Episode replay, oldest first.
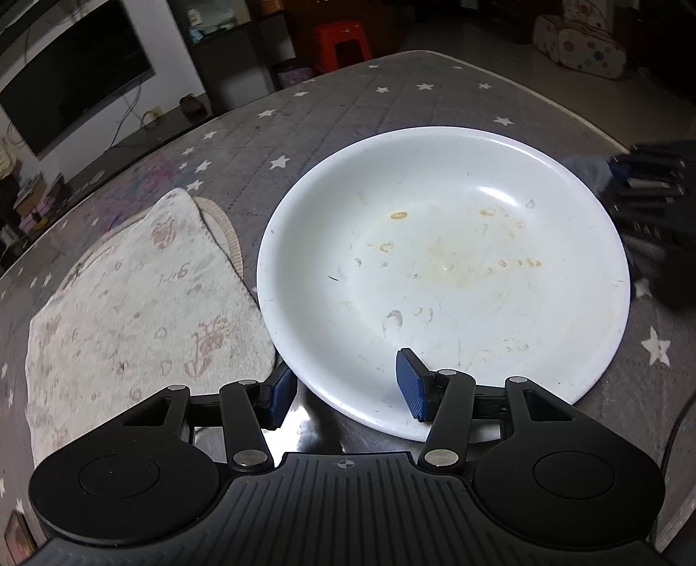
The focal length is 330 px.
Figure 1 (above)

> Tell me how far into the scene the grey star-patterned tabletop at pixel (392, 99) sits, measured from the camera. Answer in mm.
About 369 millimetres
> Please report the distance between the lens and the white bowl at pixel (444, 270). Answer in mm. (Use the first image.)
About 204 millimetres
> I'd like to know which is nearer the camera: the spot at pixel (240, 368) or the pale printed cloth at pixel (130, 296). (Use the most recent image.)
The spot at pixel (240, 368)
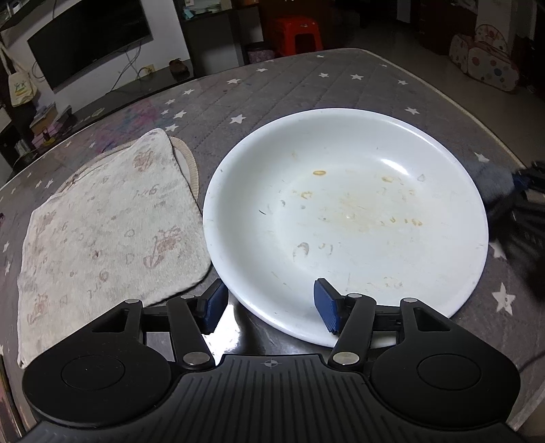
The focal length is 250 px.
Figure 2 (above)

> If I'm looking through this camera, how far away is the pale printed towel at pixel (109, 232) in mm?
About 248 millimetres
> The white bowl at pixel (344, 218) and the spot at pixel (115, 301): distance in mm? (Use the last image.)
About 221 millimetres
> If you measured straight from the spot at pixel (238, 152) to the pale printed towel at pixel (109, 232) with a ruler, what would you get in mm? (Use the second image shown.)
About 173 millimetres
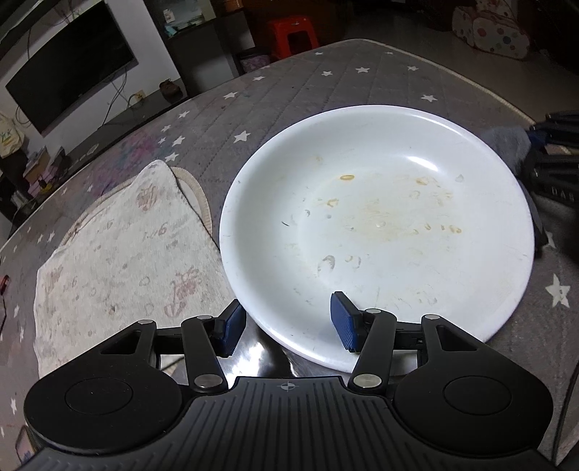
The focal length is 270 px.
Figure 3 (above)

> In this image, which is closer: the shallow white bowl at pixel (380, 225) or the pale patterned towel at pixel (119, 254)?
The shallow white bowl
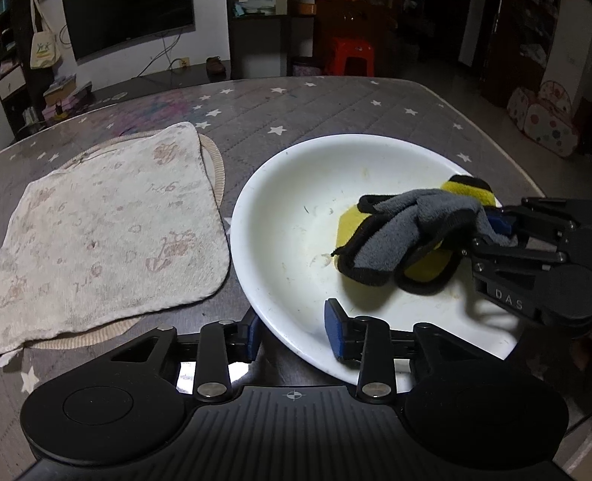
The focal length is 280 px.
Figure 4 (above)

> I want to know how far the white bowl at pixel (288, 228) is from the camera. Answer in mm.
About 214 millimetres
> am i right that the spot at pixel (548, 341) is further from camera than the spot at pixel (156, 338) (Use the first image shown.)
No
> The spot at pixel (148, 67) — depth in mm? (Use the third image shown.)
About 1614 millimetres
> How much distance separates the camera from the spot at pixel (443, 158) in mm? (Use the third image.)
About 202 millimetres
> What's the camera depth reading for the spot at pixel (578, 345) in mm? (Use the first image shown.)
About 136 millimetres
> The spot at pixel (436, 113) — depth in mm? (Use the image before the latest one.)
About 272 millimetres
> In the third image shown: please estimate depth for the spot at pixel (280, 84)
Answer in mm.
About 393 millimetres
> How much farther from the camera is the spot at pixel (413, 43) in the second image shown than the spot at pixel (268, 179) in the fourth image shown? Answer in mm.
2413 millimetres
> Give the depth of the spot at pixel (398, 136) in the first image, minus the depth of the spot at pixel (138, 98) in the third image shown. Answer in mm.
-1525 millimetres
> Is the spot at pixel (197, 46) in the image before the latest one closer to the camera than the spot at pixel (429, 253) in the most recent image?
No
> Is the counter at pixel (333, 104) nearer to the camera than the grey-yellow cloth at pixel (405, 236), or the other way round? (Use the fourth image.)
The grey-yellow cloth
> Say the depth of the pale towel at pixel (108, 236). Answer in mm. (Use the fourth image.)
About 223 millimetres
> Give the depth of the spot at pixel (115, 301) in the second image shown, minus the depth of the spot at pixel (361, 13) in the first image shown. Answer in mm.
-1512 millimetres
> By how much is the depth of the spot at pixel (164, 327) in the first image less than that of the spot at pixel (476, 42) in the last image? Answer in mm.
2795 millimetres
